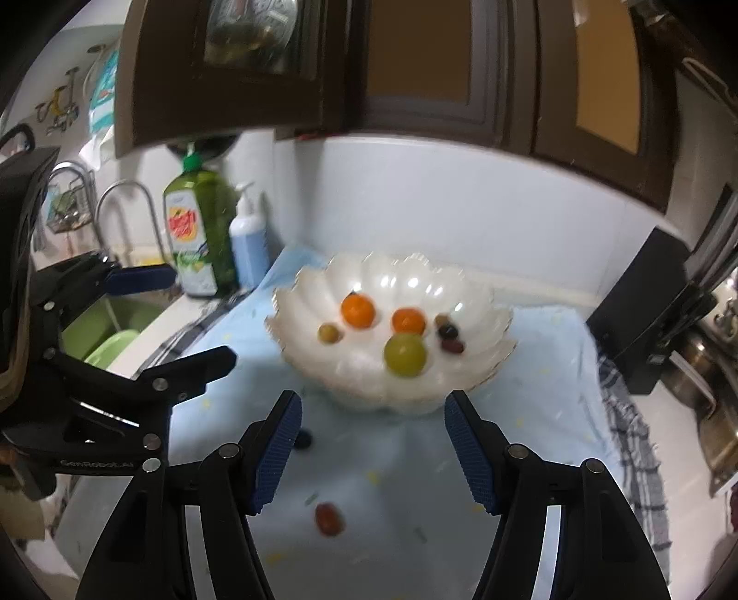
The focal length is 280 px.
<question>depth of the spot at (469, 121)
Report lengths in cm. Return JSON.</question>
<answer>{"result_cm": 42.4}</answer>
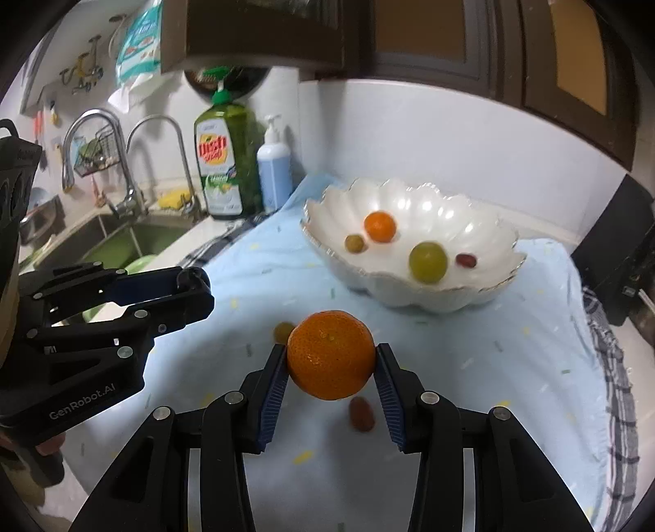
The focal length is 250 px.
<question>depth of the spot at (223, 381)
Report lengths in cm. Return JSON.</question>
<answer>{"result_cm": 19.8}</answer>
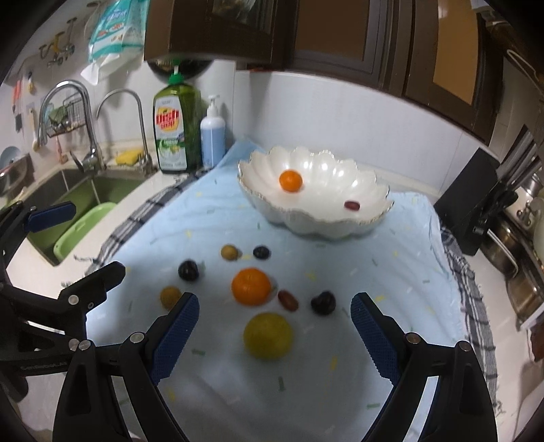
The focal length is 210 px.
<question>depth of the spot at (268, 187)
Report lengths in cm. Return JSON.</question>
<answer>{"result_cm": 41.7}</answer>
